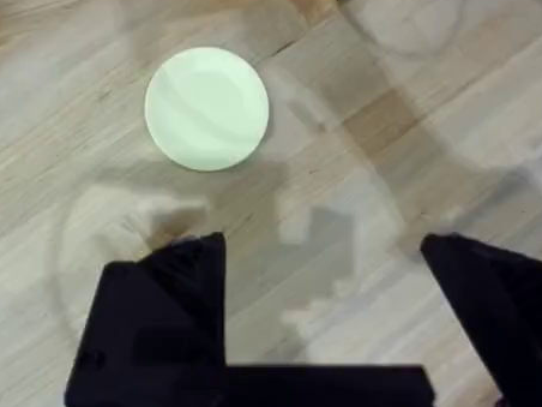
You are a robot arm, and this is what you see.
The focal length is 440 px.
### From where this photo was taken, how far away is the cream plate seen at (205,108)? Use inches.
16.0 in.

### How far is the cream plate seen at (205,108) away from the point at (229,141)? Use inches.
1.5 in.

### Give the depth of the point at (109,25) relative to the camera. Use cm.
39.6 cm.

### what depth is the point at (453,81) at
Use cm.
46.0 cm.

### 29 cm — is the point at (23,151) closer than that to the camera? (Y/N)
N.

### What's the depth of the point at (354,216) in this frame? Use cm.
43.6 cm.

